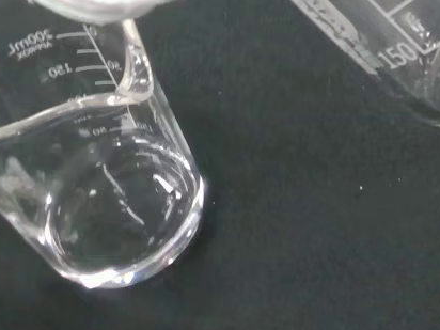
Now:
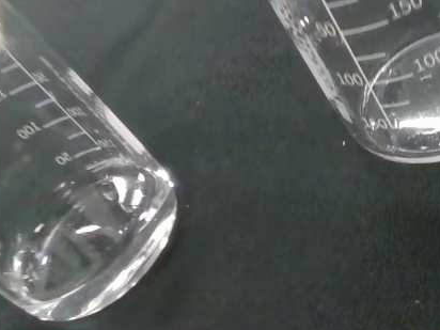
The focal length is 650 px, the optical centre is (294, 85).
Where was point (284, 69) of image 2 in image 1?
[309, 86]
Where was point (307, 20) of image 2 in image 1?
moved
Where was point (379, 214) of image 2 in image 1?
[393, 267]
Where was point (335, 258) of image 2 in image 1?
[353, 298]
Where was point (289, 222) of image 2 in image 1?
[313, 251]
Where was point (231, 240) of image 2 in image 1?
[257, 251]
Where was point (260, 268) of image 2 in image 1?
[284, 287]
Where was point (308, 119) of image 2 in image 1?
[331, 149]
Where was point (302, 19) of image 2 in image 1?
moved
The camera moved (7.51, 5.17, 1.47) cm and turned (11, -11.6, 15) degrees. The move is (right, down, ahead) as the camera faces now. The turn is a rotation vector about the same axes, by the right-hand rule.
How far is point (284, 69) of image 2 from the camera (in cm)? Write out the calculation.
Match in image 1: (309, 86)
Lens distortion: small
With the camera's turn undone = (309, 86) rotated by (-11, 11.6, -15) degrees = (460, 191)
Shift in x = 460 - 284 = 176 px
Pixels from centre = 460 - 294 = 166 px
Depth = (focal length × move right - pixels from centre × move ahead) / shift = (650 × 7.51 - 166 × 1.47) / 176 = (4881.5 - 244.02) / 176 = 4637.48 / 176 = 26.3 cm
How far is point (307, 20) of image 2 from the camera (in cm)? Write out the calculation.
Match in image 1: it moved, so can't triangulate
Estimated depth ≈ 16.4 cm
